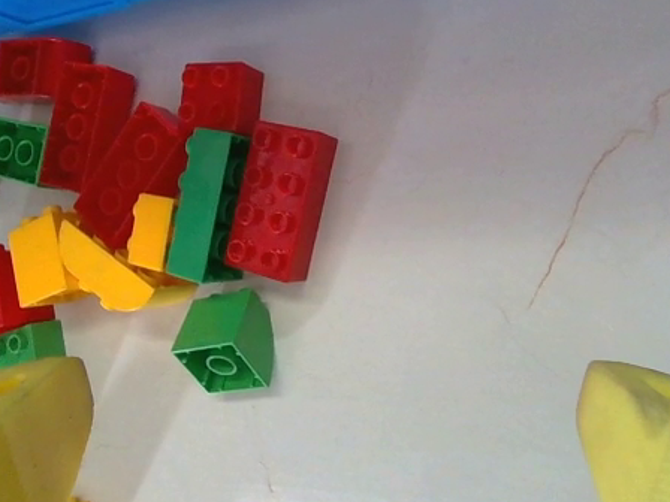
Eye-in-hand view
State the lateral offset of the green brick with respect to the gripper tips. I need it in cm.
Answer:
4 left
How much further along its pointing direction must the tool tip go to reach the level of the green brick? I need it in cm. Number only.
Answer:
11
